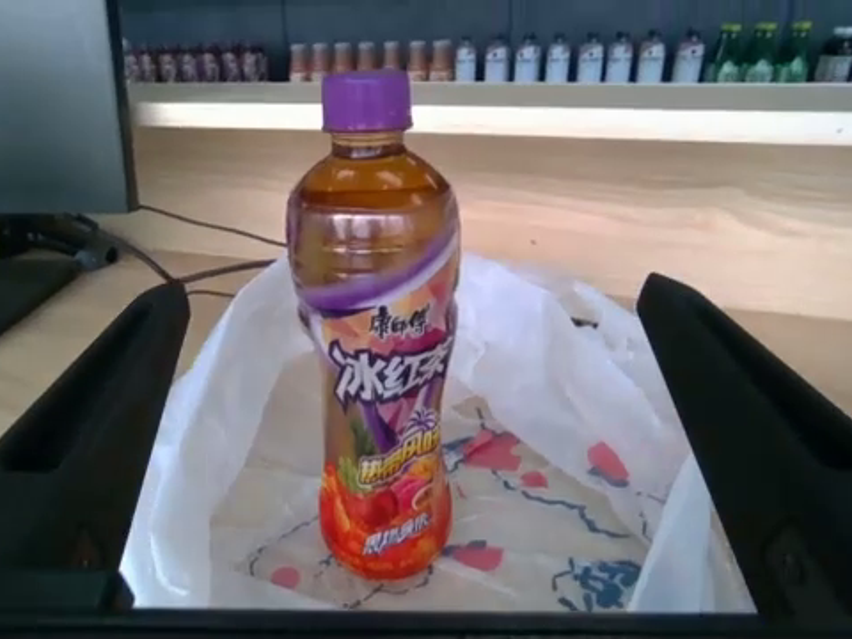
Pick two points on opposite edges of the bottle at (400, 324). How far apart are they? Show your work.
True size ≈ 5.6 cm
Endpoints: (302, 324), (455, 324)
Size in pixels = 455 - 302 = 153 px
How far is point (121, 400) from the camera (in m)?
0.09
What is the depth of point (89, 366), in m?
0.09
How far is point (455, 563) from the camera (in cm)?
28.3
